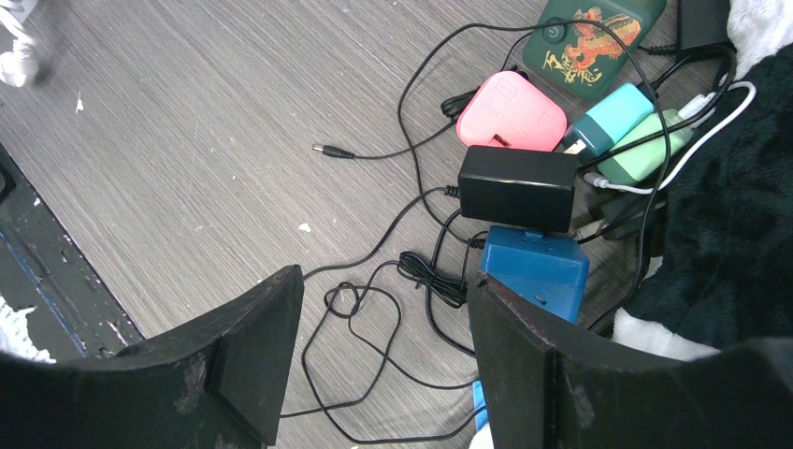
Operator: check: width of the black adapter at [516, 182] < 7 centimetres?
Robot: Yes
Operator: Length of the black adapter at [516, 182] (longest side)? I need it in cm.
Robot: Around 6.8 centimetres
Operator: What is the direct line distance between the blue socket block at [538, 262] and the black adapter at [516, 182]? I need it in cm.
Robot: Around 4.9 centimetres
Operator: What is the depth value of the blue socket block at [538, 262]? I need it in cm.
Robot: Around 23.2 centimetres
